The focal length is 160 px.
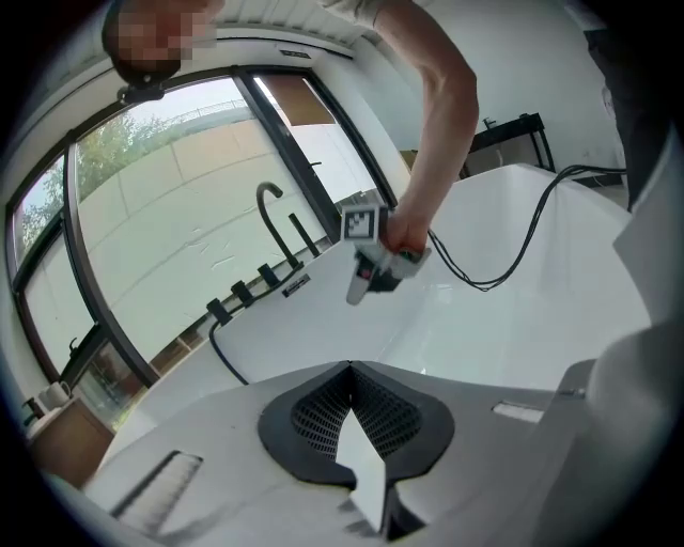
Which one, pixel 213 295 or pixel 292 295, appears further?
pixel 213 295

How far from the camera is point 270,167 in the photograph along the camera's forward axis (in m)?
0.968

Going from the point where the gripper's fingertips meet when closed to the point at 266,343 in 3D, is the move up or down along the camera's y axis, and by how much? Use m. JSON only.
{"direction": "down", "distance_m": 0.155}

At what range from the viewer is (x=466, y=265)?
68.4cm

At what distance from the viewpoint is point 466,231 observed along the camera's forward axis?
24.64 inches

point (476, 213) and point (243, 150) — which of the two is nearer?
point (476, 213)

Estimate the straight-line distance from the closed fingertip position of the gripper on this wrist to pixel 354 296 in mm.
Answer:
190

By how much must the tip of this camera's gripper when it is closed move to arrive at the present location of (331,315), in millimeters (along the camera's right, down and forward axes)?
(-48, 93, 455)

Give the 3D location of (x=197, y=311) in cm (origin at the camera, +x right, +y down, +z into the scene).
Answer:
(-82.7, 20.8, 71.9)

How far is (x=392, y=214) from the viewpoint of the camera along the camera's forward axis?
9.32 inches

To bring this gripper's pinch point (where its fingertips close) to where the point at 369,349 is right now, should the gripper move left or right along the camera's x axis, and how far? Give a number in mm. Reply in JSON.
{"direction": "right", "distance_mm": 96}

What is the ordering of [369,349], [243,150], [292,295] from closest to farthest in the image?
1. [292,295]
2. [369,349]
3. [243,150]

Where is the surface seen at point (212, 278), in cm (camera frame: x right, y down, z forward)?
(-75.1, 2.0, 77.8)

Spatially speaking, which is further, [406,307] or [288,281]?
[406,307]

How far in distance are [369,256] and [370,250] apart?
14 mm

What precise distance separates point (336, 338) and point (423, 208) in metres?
0.490

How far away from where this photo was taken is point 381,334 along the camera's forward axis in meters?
0.645

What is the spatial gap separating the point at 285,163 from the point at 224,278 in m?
0.908

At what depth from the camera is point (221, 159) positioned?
78.2cm

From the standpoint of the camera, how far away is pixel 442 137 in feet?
0.528

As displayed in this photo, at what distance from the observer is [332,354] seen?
1.742ft

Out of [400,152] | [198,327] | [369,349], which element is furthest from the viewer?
[400,152]

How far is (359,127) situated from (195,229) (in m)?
1.705

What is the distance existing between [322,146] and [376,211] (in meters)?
1.405

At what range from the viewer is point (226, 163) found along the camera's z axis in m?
0.801

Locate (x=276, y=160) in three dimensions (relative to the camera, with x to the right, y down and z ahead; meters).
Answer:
(-0.489, -0.836, 0.986)

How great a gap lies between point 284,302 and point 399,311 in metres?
0.500
